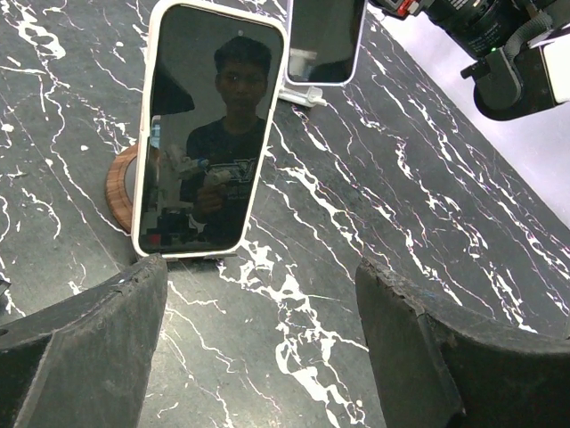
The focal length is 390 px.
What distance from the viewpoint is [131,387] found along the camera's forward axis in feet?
0.35

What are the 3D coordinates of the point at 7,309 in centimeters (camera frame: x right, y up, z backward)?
(-15.2, -5.3, -20.2)

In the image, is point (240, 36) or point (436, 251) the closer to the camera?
point (240, 36)

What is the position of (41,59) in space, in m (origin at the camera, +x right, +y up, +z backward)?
(-0.192, 0.122, -0.293)

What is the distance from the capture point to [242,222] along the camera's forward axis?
0.26 metres

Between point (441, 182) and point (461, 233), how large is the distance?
72 millimetres

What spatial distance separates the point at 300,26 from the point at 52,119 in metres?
0.23

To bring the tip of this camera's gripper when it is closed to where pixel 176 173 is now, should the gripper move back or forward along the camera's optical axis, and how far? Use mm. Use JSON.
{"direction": "forward", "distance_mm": 73}

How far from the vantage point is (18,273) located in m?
0.21

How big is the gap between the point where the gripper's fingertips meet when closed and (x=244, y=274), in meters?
0.14

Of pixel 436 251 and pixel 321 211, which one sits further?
pixel 436 251

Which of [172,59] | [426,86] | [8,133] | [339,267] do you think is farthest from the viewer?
[426,86]

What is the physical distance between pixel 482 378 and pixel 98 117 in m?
0.31

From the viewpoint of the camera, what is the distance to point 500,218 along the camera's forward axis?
1.717 ft

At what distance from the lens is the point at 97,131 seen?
28.5 centimetres

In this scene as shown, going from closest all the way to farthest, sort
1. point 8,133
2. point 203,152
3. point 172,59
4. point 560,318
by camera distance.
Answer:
point 172,59 < point 203,152 < point 8,133 < point 560,318

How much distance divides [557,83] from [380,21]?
15.30 inches

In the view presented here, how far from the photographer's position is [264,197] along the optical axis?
0.34 metres

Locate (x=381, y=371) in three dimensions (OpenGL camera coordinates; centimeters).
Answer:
(2.9, -4.7, -11.7)

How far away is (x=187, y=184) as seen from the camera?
22.9cm

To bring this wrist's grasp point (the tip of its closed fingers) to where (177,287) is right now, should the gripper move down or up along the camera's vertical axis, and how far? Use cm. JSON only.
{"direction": "down", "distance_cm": 3.0}

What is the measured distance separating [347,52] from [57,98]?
26.6 cm

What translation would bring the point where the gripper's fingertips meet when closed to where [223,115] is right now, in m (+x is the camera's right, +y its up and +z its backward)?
(-0.025, 0.075, -0.069)

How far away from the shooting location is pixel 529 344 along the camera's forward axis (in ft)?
0.22

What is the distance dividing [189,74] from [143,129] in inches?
1.48

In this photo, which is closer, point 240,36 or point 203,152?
point 240,36

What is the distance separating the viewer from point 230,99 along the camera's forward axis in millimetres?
215
